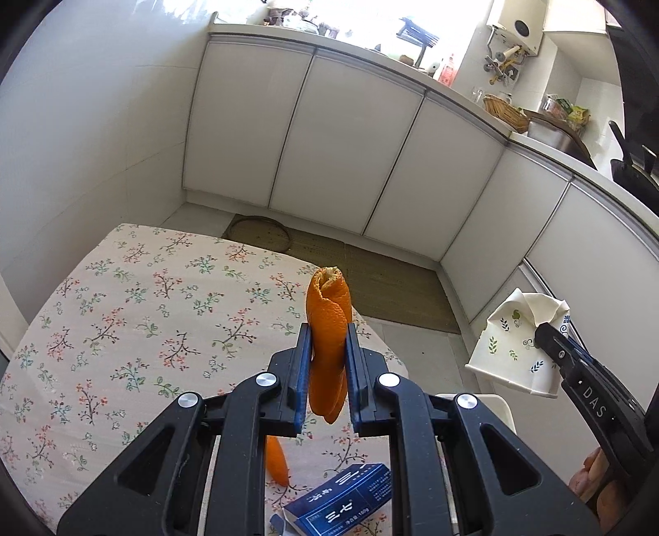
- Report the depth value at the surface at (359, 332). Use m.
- Somewhere near 0.428 meters.
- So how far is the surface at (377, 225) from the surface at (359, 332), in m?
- Approximately 0.680 meters.
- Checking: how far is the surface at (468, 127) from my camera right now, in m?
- The depth is 0.740 meters.
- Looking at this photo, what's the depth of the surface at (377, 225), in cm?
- Close to 102.5 centimeters.
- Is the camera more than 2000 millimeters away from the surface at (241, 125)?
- nope
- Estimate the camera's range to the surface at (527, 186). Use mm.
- It's 642 millimeters away.
